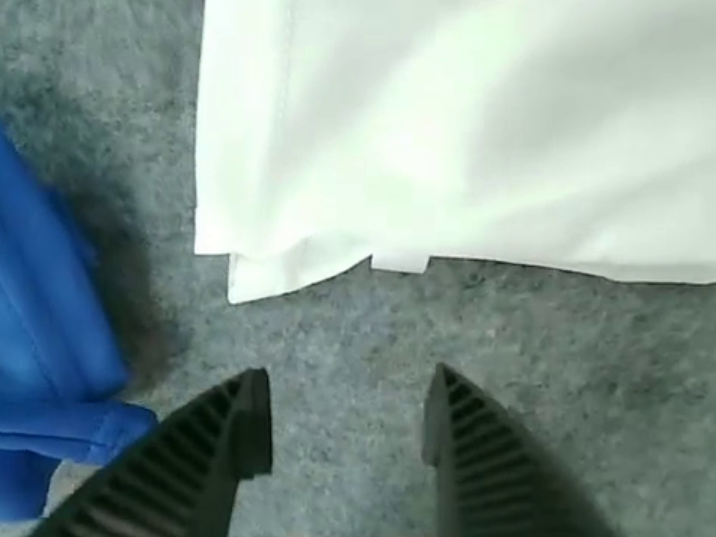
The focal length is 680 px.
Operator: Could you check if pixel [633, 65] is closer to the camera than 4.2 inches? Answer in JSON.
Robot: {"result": false}
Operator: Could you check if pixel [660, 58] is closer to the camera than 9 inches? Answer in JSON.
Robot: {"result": true}
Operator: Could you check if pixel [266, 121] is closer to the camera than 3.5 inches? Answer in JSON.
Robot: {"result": false}
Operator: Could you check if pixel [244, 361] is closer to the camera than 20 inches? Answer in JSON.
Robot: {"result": true}
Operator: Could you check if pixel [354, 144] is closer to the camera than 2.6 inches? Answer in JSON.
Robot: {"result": false}
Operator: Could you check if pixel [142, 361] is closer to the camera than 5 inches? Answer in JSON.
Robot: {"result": false}
